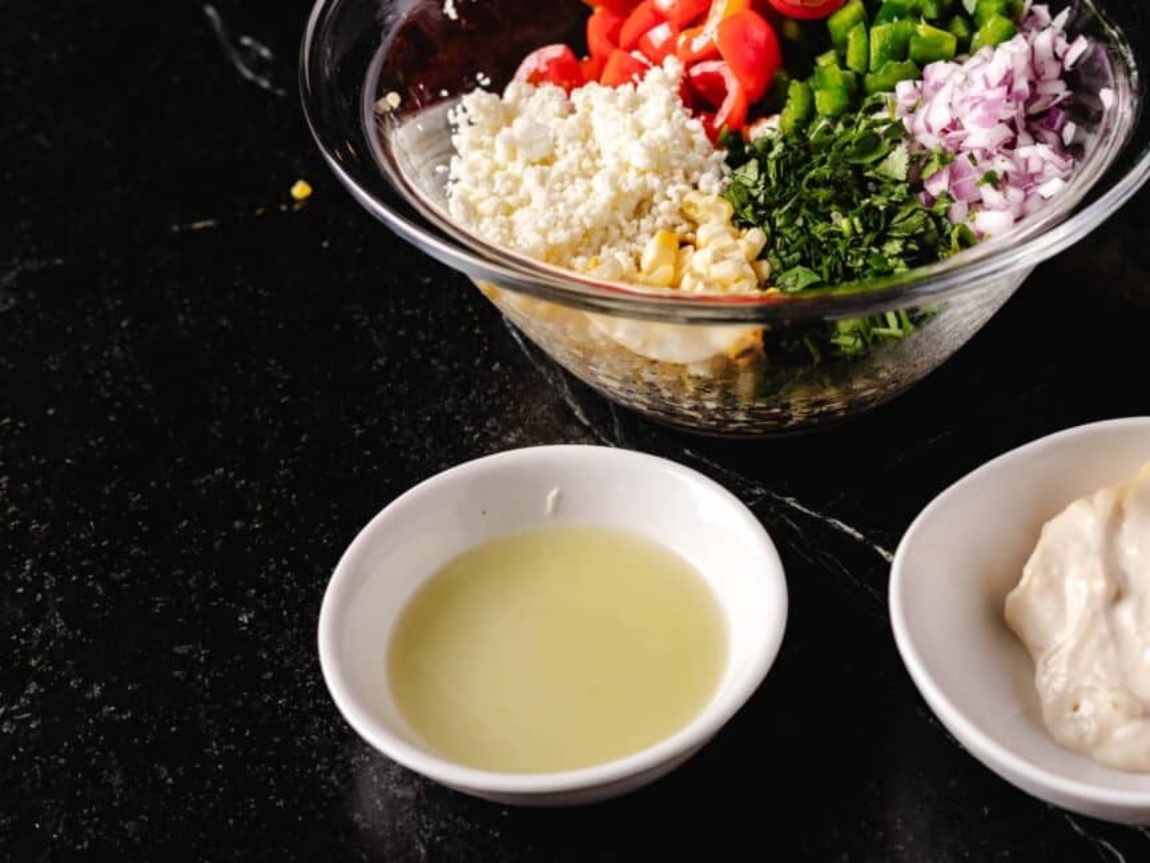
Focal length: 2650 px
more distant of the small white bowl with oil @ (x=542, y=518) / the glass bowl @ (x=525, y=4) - The glass bowl.
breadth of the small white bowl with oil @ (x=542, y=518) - 10.2 cm.
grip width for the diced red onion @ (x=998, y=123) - 4.7 cm.
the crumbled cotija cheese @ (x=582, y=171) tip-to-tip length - 6.5 cm.
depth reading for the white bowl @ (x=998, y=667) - 56.7 cm.
